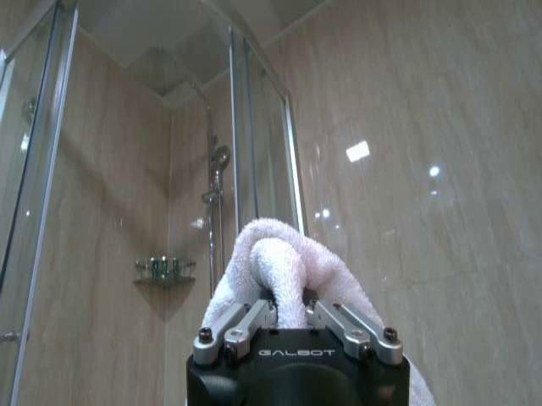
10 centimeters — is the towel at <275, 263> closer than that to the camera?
Nope
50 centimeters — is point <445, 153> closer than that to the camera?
Nope
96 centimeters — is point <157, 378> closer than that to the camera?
Nope
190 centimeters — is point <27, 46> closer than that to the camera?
Yep
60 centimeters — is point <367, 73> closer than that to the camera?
Nope
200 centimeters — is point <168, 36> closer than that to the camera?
Yep
